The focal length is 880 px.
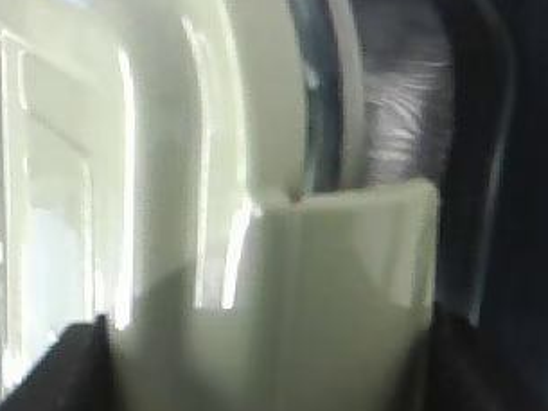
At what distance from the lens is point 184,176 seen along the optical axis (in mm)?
98

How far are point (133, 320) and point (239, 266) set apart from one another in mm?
16

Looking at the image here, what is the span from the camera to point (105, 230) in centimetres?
10.7

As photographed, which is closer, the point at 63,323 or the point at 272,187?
the point at 272,187

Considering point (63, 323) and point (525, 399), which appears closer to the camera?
point (525, 399)

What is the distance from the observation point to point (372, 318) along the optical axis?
10.0 centimetres

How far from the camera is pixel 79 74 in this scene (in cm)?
10.8

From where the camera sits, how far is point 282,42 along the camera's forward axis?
0.094 meters

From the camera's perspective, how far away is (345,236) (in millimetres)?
96

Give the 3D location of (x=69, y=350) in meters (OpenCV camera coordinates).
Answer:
(-0.024, 0.017, 0.102)

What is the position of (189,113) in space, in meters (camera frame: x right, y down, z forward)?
(-0.009, -0.010, 0.097)

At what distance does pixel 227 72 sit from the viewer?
0.304 ft

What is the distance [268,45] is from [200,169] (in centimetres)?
1.6

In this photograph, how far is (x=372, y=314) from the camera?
0.100m

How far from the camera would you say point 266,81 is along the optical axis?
9.3 centimetres

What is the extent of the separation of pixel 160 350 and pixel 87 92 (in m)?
0.032

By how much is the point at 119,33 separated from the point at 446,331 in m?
0.052

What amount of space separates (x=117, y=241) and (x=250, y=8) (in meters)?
0.031

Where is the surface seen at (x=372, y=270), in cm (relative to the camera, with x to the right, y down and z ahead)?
(1.1, 0.7, 9.9)
